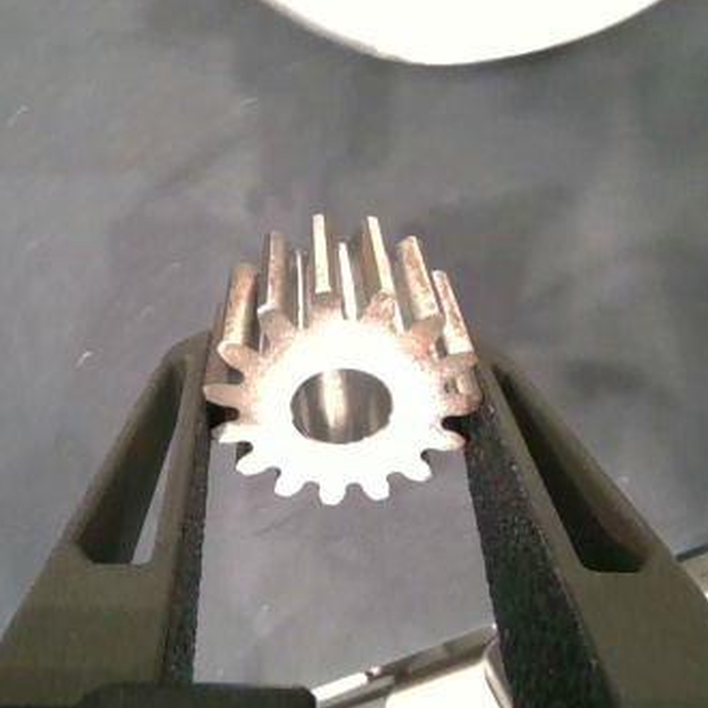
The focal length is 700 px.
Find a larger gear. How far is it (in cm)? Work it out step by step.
Location: (344, 372)
Edges: (222, 360), (473, 360)
Apparent size = 473 - 222 = 251 px
Physical size ~ 3.6 cm
Distance from the camera = focal length * physical size / apparent size = 700 * 3.6 / 251 = 10.0 cm
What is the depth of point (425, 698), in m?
0.346
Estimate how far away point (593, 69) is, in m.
0.158
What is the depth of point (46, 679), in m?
0.064
